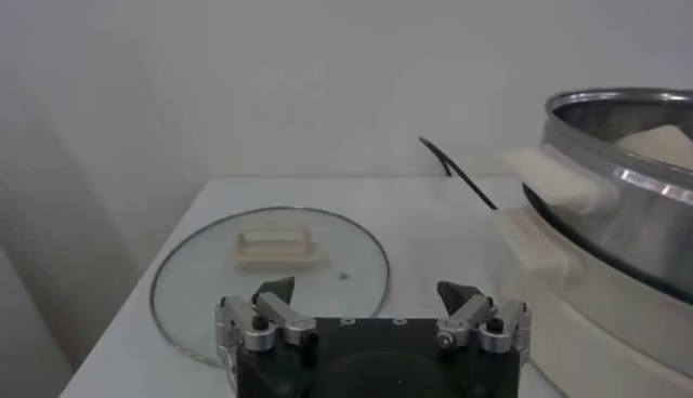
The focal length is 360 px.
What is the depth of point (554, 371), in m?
0.309
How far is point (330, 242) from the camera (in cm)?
49.5
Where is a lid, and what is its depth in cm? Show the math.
Pixel: (210, 269)
Endpoints: (151, 314), (377, 241)
Span in pixels = sqrt((377 - 151)**2 + (314 - 241)**2) = 237 px
Physical span ~ 28.6 cm
Depth = focal length * physical span / span in pixels = 360 * 28.6 / 237 = 43.4 cm
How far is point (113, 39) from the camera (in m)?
0.548
